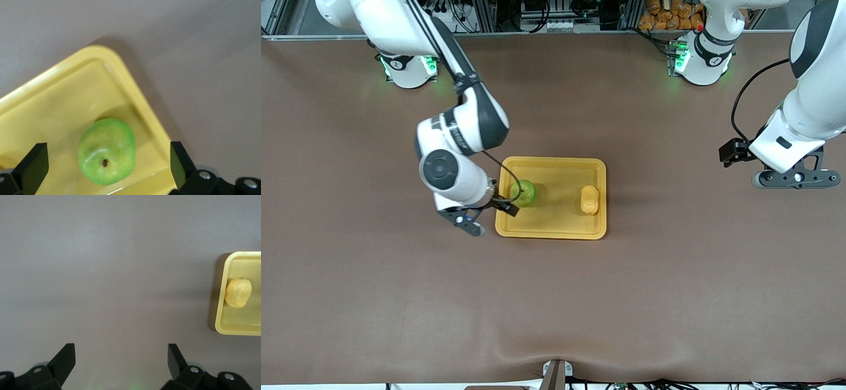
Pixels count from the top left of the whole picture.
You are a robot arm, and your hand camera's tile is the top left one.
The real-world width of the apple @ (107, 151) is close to 7.3 cm.
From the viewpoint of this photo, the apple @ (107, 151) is 25.3 cm away.
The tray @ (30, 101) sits 30.3 cm from the camera.
